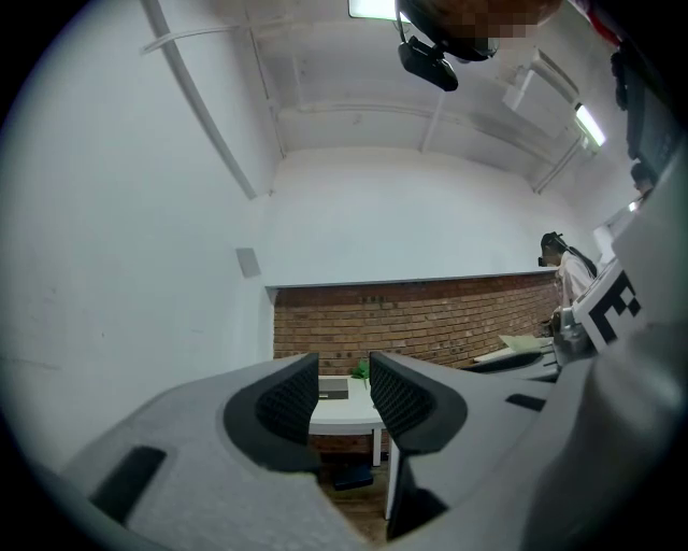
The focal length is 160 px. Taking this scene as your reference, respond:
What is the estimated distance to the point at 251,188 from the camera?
43.61 inches

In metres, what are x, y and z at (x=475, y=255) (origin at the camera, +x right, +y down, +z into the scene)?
(1.150, -0.163, 1.192)

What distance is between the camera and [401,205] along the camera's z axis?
4.467 feet

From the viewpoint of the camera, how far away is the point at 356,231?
1.272 m

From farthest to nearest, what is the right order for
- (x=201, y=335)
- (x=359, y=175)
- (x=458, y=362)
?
(x=359, y=175), (x=458, y=362), (x=201, y=335)

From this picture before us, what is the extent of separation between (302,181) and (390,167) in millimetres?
961

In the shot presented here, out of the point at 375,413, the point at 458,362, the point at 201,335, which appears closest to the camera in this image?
the point at 375,413

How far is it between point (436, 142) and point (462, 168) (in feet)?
1.540

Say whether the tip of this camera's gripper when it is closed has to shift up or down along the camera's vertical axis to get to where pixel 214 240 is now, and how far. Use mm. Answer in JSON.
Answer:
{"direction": "up", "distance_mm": 258}

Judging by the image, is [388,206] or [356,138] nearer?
[388,206]

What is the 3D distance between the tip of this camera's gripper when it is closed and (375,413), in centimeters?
64.9

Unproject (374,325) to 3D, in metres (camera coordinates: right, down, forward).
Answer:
(0.226, 0.391, 1.183)

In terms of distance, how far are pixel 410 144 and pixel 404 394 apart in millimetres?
2444

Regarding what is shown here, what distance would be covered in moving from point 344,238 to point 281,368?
47.92 inches

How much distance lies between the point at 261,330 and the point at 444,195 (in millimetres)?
2046

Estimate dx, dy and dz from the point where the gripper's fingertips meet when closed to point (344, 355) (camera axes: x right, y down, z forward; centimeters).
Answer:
(-1.0, 54.7, 100.4)

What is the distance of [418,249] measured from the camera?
1.215m

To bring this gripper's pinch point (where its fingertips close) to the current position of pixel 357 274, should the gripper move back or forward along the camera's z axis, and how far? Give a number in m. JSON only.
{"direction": "forward", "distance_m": 1.050}

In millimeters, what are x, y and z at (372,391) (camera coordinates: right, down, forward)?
(19, 82, 97)

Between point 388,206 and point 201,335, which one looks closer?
point 201,335

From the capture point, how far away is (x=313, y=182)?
1.480 meters

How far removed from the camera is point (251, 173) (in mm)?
1072

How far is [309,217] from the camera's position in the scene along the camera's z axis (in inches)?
52.31

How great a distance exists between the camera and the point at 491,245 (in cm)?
122.0

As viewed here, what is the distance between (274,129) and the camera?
137.0 cm

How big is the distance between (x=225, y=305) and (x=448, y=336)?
1.644m

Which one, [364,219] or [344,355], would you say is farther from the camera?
[364,219]
